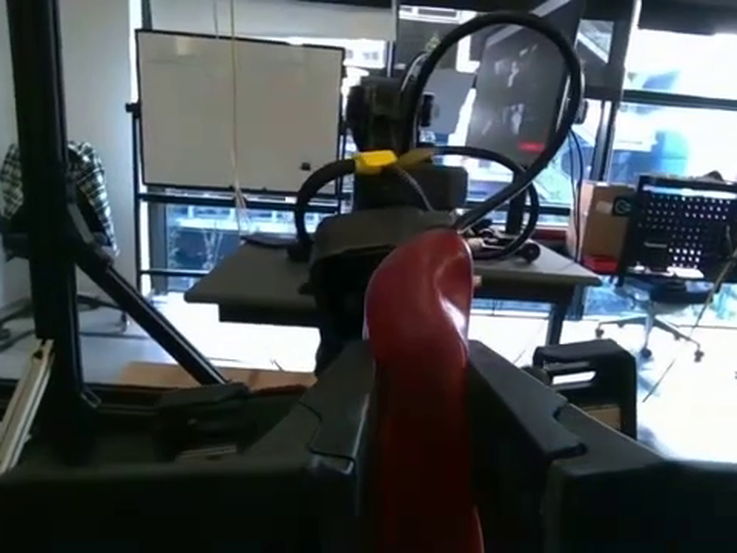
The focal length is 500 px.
- which one is more distant the surface at 224,28 or the chili near 416,383
Return JSON.
- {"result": "surface at 224,28"}
- In this photo, does the surface at 364,208 lie less than 0.5 meters from the point the shot was taken from? Return JSON.
- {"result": true}
- distance camera the surface at 384,449
In metres, please. Return JSON.
- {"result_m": 0.086}
